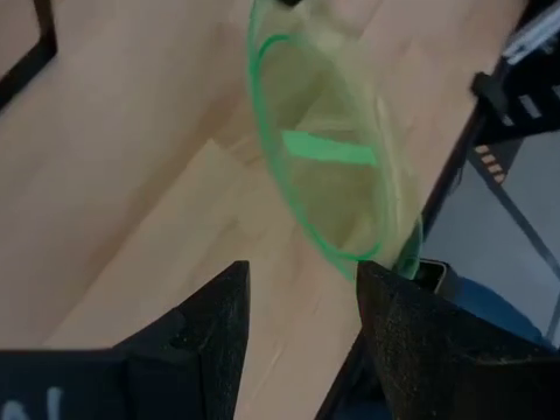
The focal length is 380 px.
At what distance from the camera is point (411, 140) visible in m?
0.37

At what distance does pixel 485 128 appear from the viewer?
17.10 inches

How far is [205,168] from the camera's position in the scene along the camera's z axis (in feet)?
0.88

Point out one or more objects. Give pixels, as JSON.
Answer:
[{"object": "green plate", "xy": [323, 165]}]

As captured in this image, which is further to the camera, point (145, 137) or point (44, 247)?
point (145, 137)

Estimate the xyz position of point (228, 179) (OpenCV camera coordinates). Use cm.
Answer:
(-3.8, -2.2, 27.6)

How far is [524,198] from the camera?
79.38 inches

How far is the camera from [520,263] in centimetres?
197.9

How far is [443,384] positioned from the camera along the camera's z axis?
6.3 cm

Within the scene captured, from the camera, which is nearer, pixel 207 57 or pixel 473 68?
pixel 207 57

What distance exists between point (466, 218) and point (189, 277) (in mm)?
1776

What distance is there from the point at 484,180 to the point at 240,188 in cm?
188.6

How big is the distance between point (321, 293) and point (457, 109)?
255 millimetres

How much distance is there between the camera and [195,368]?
0.179 feet

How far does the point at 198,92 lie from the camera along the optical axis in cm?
26.7

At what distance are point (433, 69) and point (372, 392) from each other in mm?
321

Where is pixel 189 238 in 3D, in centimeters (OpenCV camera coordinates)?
(-6.2, 2.0, 26.0)

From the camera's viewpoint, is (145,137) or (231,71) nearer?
(145,137)
